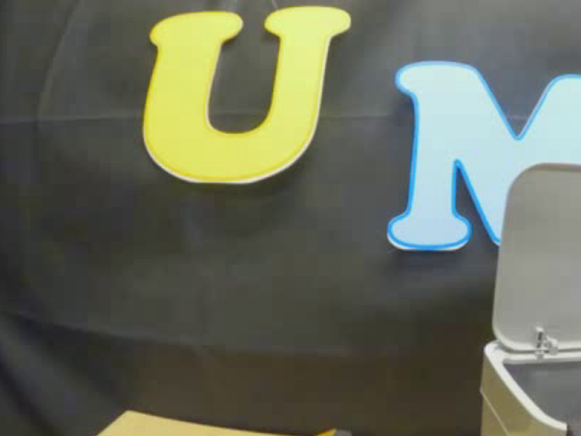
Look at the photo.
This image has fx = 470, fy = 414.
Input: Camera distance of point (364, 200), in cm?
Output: 70.6 cm
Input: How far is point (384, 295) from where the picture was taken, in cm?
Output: 70.4 cm
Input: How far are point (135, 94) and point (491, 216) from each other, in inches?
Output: 26.1 in
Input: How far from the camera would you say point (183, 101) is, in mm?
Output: 761 mm
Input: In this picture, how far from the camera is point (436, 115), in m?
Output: 0.673 m
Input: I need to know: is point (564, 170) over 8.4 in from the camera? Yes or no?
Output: Yes
